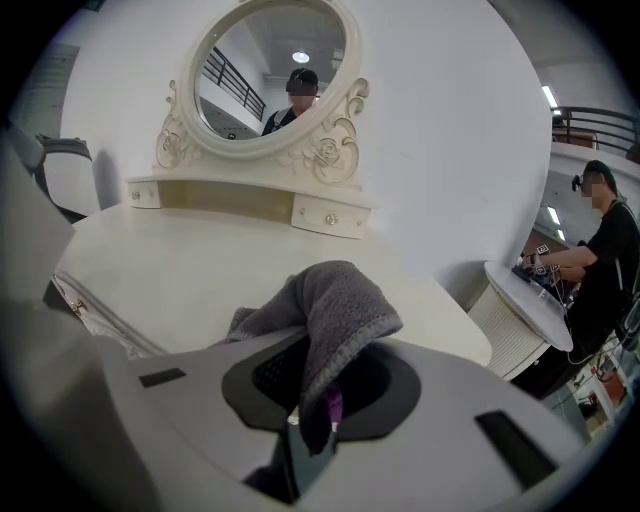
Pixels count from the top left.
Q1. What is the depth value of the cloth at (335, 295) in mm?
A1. The depth is 92 mm.

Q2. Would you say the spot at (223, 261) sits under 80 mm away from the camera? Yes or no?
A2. No.

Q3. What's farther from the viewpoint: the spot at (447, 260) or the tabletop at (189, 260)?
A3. It would be the spot at (447, 260).

